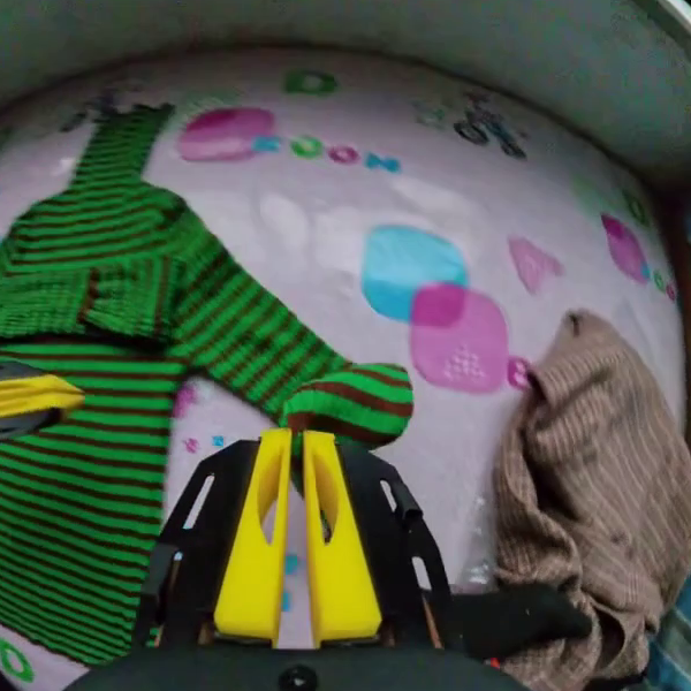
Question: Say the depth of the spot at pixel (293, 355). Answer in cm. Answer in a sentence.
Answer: In camera coordinates, the spot at pixel (293, 355) has a depth of 27.6 centimeters.

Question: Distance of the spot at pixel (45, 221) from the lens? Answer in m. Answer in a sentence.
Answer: The depth of the spot at pixel (45, 221) is 0.278 meters.

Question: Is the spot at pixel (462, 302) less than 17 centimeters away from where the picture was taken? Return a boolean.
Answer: False

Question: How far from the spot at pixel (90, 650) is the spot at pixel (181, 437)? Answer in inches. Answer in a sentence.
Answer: The direct distance between the spot at pixel (181, 437) and the spot at pixel (90, 650) works out to 11.1 inches.

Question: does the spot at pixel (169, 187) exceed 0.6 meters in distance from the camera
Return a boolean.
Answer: False

